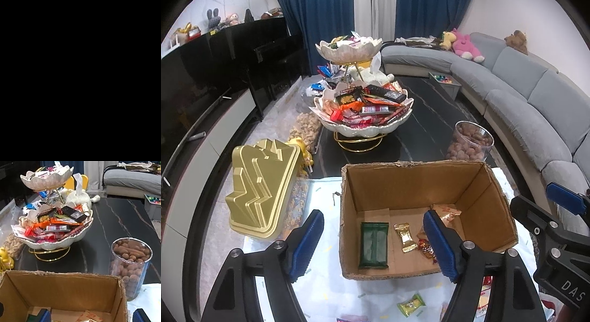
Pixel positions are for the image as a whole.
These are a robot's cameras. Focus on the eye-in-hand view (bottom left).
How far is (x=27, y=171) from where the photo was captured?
1.918 m

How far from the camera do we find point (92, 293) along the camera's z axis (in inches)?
10.73

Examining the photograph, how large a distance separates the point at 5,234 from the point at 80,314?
39.5 cm

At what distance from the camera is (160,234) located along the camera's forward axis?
1.277m

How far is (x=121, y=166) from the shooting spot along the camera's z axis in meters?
1.810

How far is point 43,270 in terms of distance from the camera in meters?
0.469

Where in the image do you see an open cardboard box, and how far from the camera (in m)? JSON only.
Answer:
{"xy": [66, 290], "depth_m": 0.276}

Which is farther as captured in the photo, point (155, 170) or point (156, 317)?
point (155, 170)

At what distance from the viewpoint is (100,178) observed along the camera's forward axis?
2311 mm

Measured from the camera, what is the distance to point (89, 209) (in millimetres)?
564

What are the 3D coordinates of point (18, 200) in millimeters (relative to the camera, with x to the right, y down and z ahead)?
(-989, -683, 2116)

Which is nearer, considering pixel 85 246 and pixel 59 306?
pixel 59 306

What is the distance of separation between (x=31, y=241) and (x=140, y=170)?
1.839 meters

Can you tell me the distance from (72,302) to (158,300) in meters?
0.235

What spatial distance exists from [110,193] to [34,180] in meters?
1.448

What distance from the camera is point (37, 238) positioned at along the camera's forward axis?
0.451 metres

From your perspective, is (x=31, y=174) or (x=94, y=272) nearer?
(x=94, y=272)

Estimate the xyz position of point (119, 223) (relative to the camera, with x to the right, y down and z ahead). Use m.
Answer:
(0.185, -0.091, 0.675)
